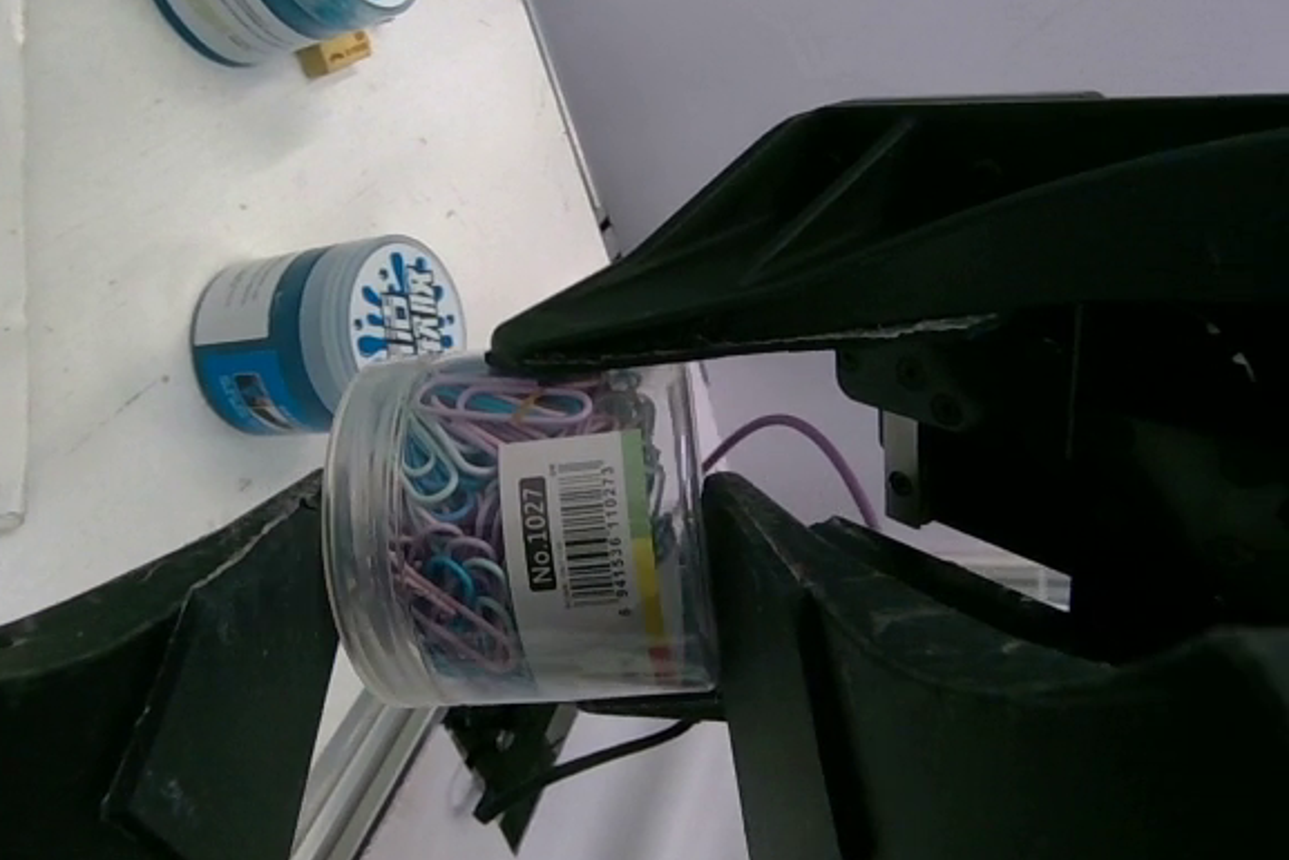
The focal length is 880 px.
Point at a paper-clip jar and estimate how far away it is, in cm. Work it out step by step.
Location: (512, 521)
Edges: (326, 538), (699, 518)
Size in the image = √((699 - 326)² + (538 - 518)²) = 374 px
Real size ≈ 5.4 cm
Depth = focal length × real size / size in the image = 880 × 5.4 / 374 = 12.7 cm
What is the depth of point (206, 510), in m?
0.30
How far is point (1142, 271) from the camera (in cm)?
10.6
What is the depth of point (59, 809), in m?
0.07
